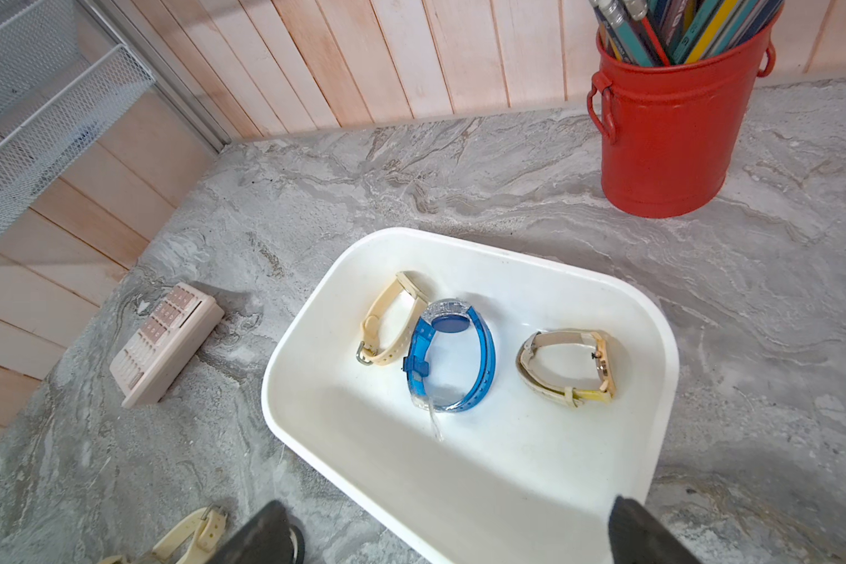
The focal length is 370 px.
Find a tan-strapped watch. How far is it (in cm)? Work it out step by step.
Pixel: (570, 396)
Opposite edges: (520, 375), (609, 361)
Apparent span = sqrt((609 - 520)^2 + (375 - 361)^2) = 90 px
True span: about 5.9 cm
Depth = focal length * true span / apparent span = 370 * 5.9 / 90 = 24.3 cm
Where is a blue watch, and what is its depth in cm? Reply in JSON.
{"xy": [448, 315], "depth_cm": 28.1}
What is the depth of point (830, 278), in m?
0.237
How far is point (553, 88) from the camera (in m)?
0.433
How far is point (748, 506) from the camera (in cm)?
19.8
